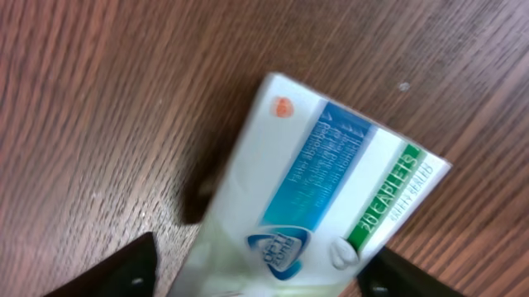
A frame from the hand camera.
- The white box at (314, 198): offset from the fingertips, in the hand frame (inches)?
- right 0.6 inches, then up 1.1 inches, then back 0.4 inches
